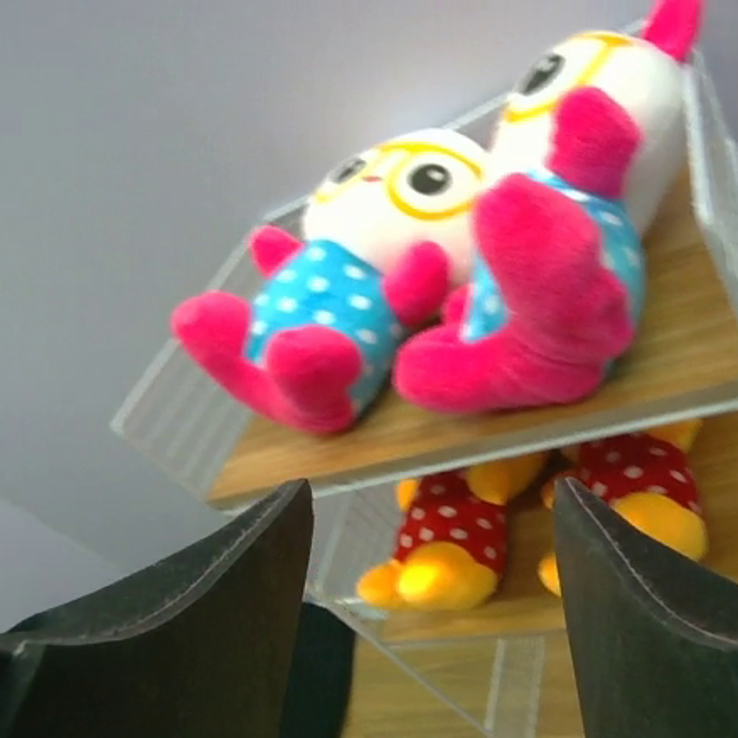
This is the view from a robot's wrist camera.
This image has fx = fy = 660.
Which way must you shift to be aligned with the blue dotted dress at (327,287): left or right?
Answer:
Left.
Along the gripper's pointing direction, how far is the fingertip plane from the blue dotted dress at (327,287)? Give it in metres.
Answer:
About 0.173 m.
